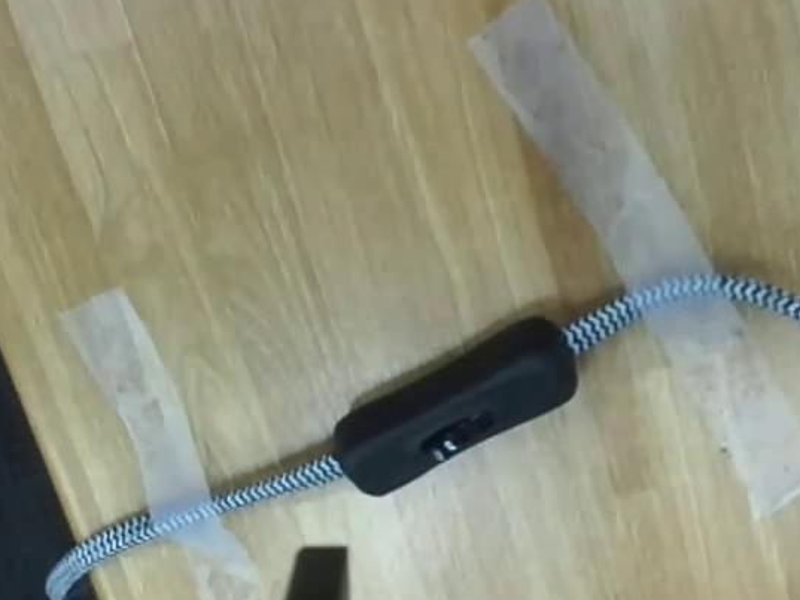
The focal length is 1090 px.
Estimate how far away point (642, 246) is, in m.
0.24
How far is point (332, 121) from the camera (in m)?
0.24
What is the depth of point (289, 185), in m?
0.25
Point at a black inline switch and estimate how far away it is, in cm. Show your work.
Location: (499, 386)
Opposite edges: (340, 464), (568, 349)
Size in the image = √((568 - 340)² + (464 - 349)²) = 255 px
Actual size ≈ 5.7 cm
Depth = focal length × actual size / size in the image = 1090 × 5.7 / 255 = 24.4 cm
